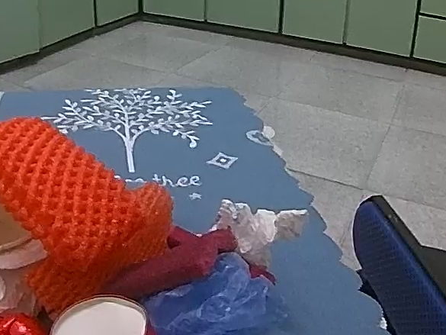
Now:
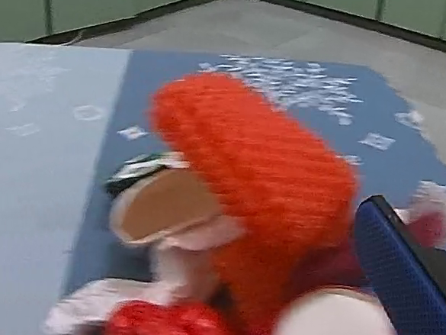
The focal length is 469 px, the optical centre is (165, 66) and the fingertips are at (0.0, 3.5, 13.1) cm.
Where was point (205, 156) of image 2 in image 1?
[2, 191]
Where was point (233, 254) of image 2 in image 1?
[40, 271]
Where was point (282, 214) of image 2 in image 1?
[64, 237]
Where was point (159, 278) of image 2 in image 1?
out of view
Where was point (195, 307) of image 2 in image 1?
[14, 317]
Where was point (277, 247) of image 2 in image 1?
[69, 264]
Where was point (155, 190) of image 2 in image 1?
out of view
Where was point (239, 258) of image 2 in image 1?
[44, 274]
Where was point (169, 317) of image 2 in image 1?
out of view
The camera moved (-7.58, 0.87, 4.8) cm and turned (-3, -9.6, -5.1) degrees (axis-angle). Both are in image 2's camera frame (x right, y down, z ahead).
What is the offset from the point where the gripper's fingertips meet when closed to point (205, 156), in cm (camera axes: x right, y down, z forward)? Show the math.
Match in image 1: (2, 191)
Lens distortion: too large to triangulate
Depth by eye ~ 22.3 cm
Right of the camera = (x - centre x) * depth / focal length = (205 - 165) * 22.3 / 469 = 1.9 cm
Down from the camera = (y - centre y) * depth / focal length = (156 - 66) * 22.3 / 469 = 4.3 cm
From the fingertips = (right, down, depth) - fingertips = (1.9, 4.3, 22.3) - (0.0, 3.5, 13.1) = (1.9, 0.8, 9.2) cm
Between the fingers? no
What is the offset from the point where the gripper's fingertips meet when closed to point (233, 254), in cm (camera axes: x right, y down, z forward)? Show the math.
Match in image 1: (40, 271)
Lens distortion: too large to triangulate
Depth by eye ~ 22.2 cm
Right of the camera ~ 3.5 cm
Down from the camera ~ 9.5 cm
From the fingertips = (right, down, depth) - fingertips = (3.5, 9.5, 22.2) - (0.0, 3.5, 13.1) = (3.5, 6.0, 9.1) cm
Between the fingers? no
